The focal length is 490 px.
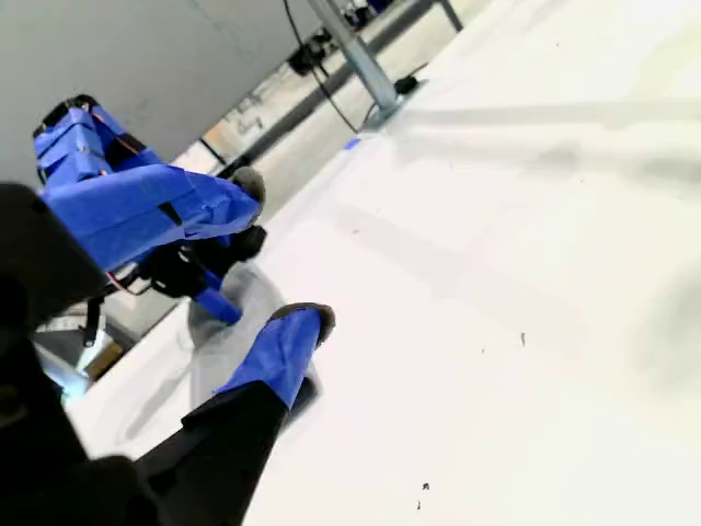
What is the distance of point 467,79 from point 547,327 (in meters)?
0.389

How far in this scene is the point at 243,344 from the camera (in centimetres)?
44.3

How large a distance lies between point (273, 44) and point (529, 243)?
3.144ft

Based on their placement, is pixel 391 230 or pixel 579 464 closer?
pixel 579 464

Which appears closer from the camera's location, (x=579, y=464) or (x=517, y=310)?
(x=579, y=464)

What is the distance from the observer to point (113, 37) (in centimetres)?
93.5

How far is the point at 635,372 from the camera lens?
198mm

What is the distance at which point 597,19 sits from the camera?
448 millimetres

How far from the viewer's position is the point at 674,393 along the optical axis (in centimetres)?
18.3

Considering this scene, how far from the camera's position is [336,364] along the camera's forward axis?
13.06 inches

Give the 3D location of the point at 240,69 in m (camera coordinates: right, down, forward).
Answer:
(-0.246, -0.415, 1.070)

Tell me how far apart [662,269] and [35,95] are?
104.4cm

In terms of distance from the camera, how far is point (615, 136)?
12.22 inches

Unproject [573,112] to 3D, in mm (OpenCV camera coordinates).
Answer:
(159, -109, 362)

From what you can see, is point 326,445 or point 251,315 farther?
point 251,315

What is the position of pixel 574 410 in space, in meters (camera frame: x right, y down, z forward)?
(0.090, 0.061, 0.204)

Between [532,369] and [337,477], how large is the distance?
117 mm

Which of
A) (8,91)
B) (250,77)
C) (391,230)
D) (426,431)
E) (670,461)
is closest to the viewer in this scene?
(670,461)

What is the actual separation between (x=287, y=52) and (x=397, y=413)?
101.5cm

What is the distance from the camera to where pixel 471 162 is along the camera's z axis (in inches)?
16.02

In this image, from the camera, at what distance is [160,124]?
1.036m

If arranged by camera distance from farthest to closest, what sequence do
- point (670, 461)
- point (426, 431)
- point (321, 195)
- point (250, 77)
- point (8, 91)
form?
point (250, 77), point (8, 91), point (321, 195), point (426, 431), point (670, 461)

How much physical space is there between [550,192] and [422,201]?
123 mm
